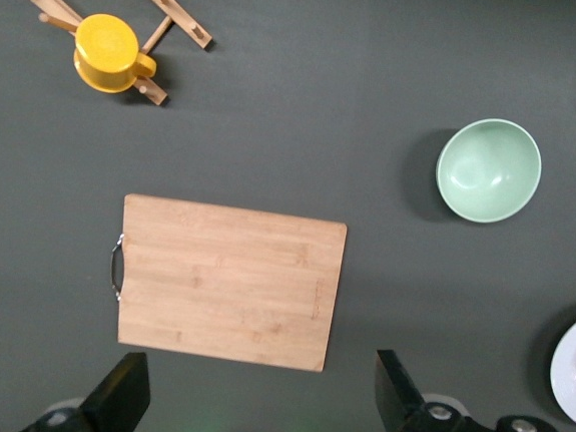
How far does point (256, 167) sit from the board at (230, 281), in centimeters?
That's roughly 17.5 cm.
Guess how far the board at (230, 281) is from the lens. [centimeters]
I'd estimate 58.6 cm.
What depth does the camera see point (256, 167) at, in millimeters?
Its depth is about 571 mm.
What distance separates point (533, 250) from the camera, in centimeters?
57.9 cm, roughly.
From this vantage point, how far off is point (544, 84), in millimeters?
Estimated at 542 mm.
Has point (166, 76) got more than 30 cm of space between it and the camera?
Yes.
